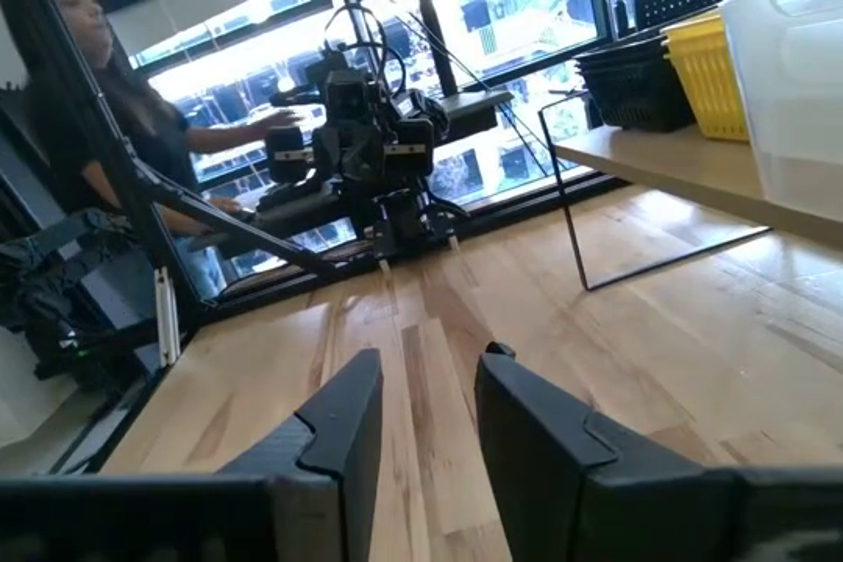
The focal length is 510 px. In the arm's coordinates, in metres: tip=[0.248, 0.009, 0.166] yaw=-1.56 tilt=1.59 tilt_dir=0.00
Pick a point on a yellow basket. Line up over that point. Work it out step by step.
Yellow basket: at (695, 38)
Where the gripper would land: below the picture
Error right in the picture ≈ 0.184 m
Error up in the picture ≈ 0.217 m
Picture right, in the arm's axes = (cos(yaw), sin(yaw)) = (cos(-1.56), sin(-1.56)) = (0.011, -1.000)
Picture up, in the arm's axes = (-sin(yaw), cos(yaw)) = (1.000, 0.011)
Move = error right · picture right + error up · picture up = 0.184 · (0.011, -1.000) + 0.217 · (1.000, 0.011) = (0.219, -0.182) m
New position = tip + move = (0.248, 0.009) + (0.219, -0.182) = (0.467, -0.173) m
Length of the move = √(0.219² + (-0.182)²) = 0.285 m
Lined up before moving (within 0.02 m)? 0.285 ≥ 0.02, so no
